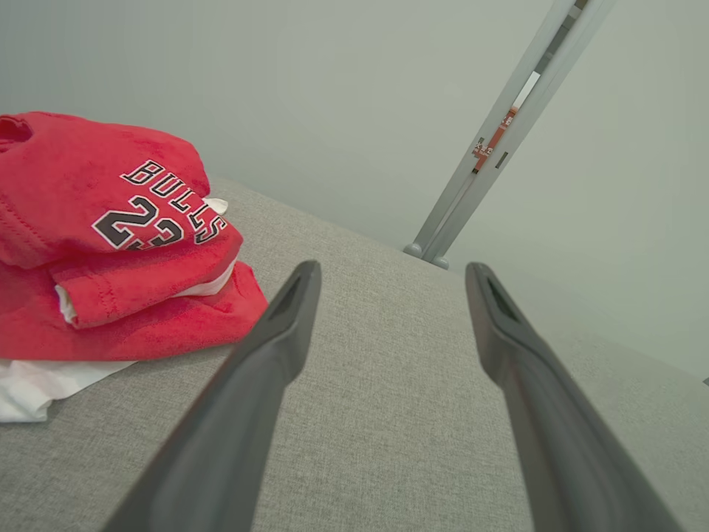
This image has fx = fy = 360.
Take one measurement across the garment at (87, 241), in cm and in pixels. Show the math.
Physical size ≈ 13.4 cm
Edge pixels: (87, 120), (87, 360)
Apparent size = 360 - 120 = 240 px
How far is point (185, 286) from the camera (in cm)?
20.9
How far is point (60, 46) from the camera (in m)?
0.605
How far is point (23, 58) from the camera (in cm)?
61.4
